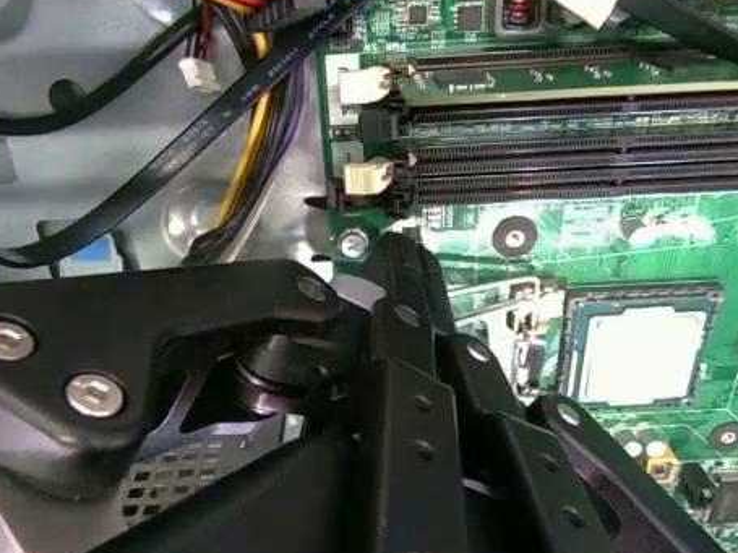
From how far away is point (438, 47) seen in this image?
0.152 meters

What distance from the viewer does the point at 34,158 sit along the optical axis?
17.1 cm

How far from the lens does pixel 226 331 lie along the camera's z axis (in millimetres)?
95

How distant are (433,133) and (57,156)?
100mm

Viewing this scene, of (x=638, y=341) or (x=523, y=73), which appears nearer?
(x=523, y=73)

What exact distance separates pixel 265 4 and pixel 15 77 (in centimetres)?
8.6

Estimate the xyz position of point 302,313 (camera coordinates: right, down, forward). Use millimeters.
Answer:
(-11, 6, 106)

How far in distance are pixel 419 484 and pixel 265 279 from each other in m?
0.047

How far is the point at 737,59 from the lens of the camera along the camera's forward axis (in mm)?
125

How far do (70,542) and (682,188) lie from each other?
0.515 feet

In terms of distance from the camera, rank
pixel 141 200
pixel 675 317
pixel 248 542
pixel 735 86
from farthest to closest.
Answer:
1. pixel 675 317
2. pixel 141 200
3. pixel 735 86
4. pixel 248 542

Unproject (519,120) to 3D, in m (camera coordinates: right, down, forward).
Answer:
(0.036, -0.037, 0.157)

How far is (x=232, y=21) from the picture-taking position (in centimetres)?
13.6

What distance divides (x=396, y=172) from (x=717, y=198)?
87 millimetres

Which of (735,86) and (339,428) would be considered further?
(735,86)

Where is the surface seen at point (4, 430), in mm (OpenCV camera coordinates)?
(-38, 16, 64)

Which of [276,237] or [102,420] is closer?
[102,420]

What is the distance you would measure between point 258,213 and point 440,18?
63 mm

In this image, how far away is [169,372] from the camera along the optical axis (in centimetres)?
9.2

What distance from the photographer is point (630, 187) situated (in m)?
0.163

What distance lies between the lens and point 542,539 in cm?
7.7

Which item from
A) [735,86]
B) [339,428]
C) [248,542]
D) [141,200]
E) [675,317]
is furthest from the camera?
[675,317]

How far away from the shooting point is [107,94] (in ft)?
0.529
